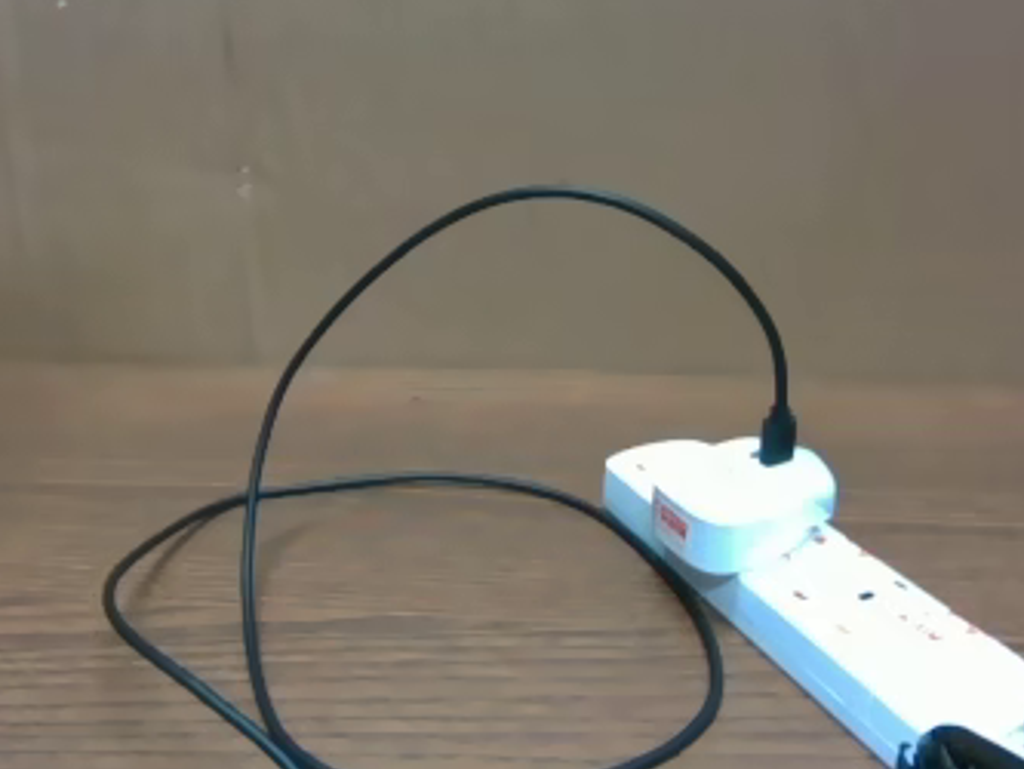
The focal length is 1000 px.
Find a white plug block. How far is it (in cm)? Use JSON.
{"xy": [881, 653], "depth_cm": 34.2}
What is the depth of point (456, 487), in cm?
50.0
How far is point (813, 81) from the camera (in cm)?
54.3
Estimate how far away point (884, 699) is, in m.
0.326
